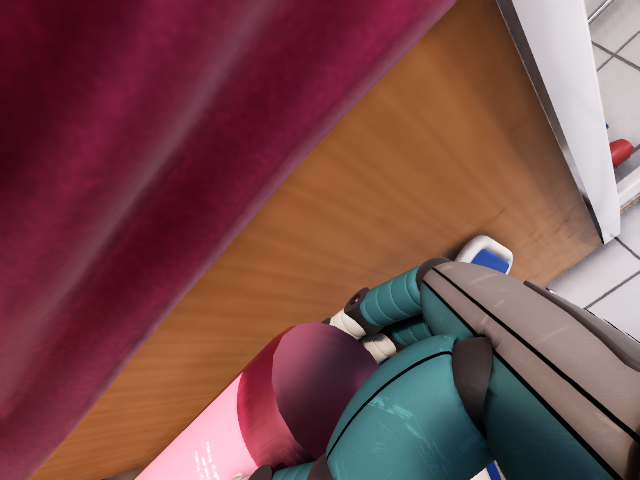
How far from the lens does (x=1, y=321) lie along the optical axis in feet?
0.516

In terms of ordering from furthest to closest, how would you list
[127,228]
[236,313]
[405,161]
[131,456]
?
[131,456] > [236,313] > [405,161] > [127,228]

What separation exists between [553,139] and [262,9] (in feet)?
0.945

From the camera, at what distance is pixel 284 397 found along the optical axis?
0.112m

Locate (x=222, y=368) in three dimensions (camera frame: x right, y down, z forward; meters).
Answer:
(-0.088, 0.116, 0.359)

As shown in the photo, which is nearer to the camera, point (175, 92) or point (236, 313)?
point (175, 92)

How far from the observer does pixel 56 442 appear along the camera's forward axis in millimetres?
252

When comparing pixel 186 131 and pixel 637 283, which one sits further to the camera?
pixel 637 283

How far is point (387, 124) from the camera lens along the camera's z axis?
0.220 m

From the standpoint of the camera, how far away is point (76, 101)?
4.52 inches

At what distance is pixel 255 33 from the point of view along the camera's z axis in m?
0.133

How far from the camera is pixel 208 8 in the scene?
0.109 meters

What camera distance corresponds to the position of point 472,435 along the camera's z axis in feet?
0.224

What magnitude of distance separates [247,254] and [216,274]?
2.3cm

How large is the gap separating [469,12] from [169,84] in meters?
0.149

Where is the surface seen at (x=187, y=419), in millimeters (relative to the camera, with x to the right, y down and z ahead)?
(-138, 187, 413)

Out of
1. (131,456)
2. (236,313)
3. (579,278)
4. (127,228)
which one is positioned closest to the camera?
(127,228)

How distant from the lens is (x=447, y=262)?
0.373ft

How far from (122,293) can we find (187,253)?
4.1cm

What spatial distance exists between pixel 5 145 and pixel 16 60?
2.7cm

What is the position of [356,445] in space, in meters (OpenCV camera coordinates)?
(0.007, 0.040, 0.077)

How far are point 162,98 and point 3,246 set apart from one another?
0.257 ft

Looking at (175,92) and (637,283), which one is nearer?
(175,92)
